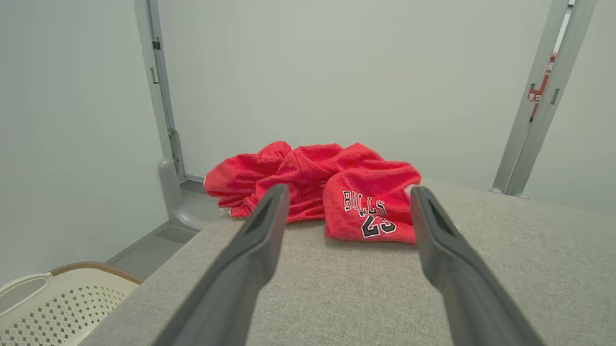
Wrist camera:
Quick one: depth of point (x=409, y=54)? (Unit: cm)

69 centimetres

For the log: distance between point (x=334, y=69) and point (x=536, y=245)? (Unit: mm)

602 millimetres

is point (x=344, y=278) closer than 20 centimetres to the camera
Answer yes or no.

no

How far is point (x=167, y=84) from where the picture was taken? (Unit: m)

0.98 metres

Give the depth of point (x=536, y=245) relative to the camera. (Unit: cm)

32 centimetres

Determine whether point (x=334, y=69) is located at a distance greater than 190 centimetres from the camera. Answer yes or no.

no

